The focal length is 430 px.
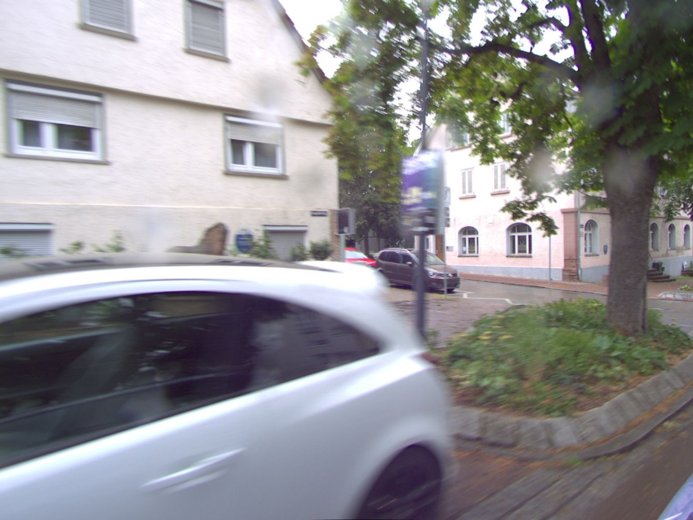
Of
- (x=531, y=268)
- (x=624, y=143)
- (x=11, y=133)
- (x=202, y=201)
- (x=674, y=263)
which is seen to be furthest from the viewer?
(x=674, y=263)

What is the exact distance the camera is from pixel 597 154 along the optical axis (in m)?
6.90

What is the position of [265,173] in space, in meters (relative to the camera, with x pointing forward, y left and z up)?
(11.27, 2.08, 2.15)

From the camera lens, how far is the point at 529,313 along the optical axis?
785 cm

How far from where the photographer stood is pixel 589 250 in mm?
21162

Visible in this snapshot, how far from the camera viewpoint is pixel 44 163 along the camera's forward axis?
8929mm

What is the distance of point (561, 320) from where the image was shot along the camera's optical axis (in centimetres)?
727

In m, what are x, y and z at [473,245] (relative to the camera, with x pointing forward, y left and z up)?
(26.38, -7.93, 0.90)

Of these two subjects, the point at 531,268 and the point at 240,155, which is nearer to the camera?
the point at 240,155

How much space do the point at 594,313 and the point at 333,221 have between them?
697 centimetres

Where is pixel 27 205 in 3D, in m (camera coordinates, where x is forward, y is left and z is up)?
(8.75, 6.24, 1.04)

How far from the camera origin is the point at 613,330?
6.34 meters

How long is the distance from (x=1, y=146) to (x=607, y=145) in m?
11.1

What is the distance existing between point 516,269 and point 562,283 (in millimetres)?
3167

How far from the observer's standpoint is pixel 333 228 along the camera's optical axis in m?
12.3

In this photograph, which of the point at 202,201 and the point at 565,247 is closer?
the point at 202,201

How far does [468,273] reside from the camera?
2436cm

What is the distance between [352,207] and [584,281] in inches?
538

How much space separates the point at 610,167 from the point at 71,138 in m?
10.6

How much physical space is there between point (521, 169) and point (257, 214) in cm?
651

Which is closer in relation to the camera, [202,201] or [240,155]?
[202,201]

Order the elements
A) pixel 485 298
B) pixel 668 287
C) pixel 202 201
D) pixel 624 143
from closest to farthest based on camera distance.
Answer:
pixel 624 143, pixel 202 201, pixel 485 298, pixel 668 287

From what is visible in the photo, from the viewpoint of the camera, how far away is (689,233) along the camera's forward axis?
99.2ft
